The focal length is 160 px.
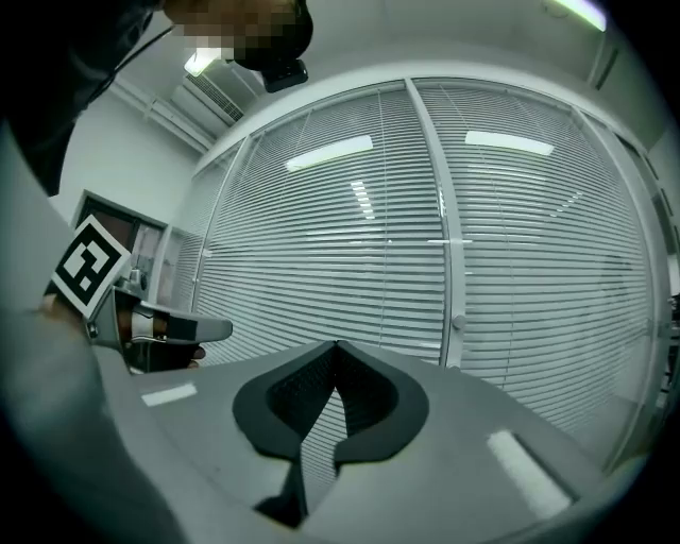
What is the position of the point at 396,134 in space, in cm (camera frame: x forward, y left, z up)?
(48.9, -21.7, 51.9)

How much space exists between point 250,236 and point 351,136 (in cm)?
61.9

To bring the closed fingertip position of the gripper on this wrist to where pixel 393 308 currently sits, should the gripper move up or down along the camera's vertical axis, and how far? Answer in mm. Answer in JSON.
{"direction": "down", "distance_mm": 47}

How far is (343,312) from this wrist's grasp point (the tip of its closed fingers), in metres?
0.34

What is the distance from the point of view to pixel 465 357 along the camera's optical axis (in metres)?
0.29

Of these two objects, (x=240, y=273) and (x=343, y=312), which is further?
(x=240, y=273)

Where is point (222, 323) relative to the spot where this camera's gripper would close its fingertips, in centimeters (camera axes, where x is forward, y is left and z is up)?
(5.6, 13.5, -1.2)

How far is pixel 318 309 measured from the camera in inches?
18.31

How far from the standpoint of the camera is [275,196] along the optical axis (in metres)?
0.65

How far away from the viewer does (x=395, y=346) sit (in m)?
0.37

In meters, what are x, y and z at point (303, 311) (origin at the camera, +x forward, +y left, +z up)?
(0.480, 0.114, -0.131)

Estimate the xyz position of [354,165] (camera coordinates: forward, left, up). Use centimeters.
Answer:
(52.9, -5.1, 38.4)

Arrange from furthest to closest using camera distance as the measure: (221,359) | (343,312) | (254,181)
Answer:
(254,181) > (221,359) > (343,312)

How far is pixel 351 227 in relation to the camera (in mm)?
482

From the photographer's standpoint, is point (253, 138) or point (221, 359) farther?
point (253, 138)

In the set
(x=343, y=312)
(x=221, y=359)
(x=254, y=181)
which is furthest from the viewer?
(x=254, y=181)

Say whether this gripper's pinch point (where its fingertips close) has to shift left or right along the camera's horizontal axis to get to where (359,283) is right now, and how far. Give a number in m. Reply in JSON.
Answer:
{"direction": "right", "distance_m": 0.060}

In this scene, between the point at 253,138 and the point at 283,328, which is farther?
the point at 253,138

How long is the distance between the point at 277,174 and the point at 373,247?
60.6 centimetres

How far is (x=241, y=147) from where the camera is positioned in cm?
94.2

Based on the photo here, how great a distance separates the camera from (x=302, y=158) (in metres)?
0.64

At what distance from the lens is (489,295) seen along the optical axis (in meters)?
0.30

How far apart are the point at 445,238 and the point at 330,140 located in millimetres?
636

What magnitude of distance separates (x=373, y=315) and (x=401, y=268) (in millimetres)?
142

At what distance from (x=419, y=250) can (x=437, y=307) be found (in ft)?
0.50

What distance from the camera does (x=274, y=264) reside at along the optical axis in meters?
0.56

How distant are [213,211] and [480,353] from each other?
139.9 cm
